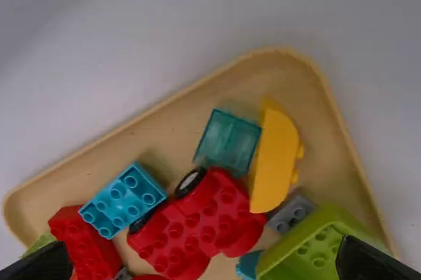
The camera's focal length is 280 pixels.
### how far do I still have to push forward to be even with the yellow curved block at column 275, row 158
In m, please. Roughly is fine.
0.07 m ahead.

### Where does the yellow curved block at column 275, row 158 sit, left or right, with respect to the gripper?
Right, judging by the image.

